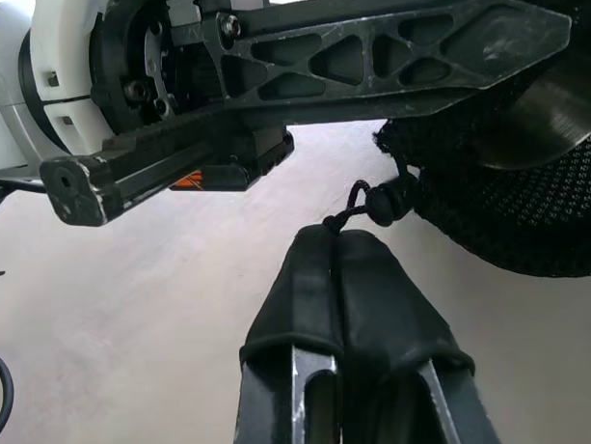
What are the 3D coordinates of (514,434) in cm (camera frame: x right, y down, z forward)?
(6.2, 6.1, 10.8)

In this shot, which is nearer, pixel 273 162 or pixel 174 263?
pixel 273 162

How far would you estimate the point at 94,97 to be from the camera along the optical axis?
0.10m

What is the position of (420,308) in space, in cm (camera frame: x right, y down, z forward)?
(2.0, 1.4, 6.2)

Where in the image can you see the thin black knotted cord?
(355, 211)

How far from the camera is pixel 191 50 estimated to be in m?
0.09

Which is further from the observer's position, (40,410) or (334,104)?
(40,410)

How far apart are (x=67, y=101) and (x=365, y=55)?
73 mm

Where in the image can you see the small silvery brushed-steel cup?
(553,117)

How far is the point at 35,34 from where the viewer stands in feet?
0.29

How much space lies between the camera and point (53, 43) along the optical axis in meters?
0.09

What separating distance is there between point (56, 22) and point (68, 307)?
9.16 inches

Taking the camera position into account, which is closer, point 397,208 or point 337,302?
point 337,302

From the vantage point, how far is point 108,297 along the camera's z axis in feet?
0.81

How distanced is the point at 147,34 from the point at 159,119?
0.02 meters

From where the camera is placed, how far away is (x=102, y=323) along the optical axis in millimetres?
238

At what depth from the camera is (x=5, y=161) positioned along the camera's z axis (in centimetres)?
11.3

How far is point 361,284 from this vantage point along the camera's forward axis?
67 millimetres
